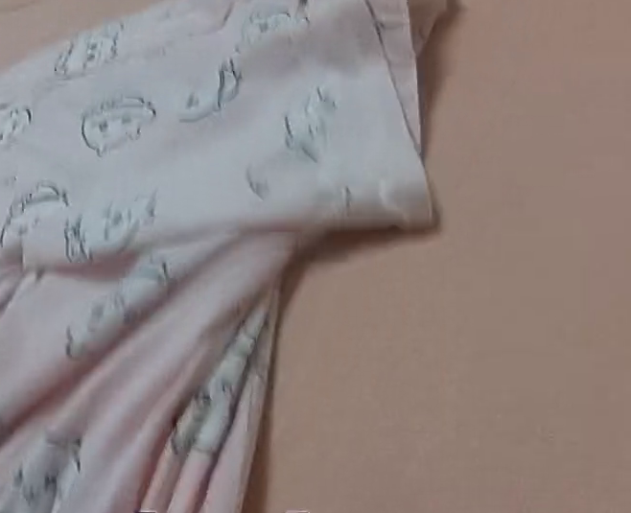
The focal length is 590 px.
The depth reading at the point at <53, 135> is 28.7 cm.
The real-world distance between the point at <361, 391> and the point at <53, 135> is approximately 21.5 cm.
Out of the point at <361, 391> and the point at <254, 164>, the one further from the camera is the point at <254, 164>.
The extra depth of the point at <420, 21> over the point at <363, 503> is 10.9 cm.
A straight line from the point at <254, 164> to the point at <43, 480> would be 14.6 cm long.
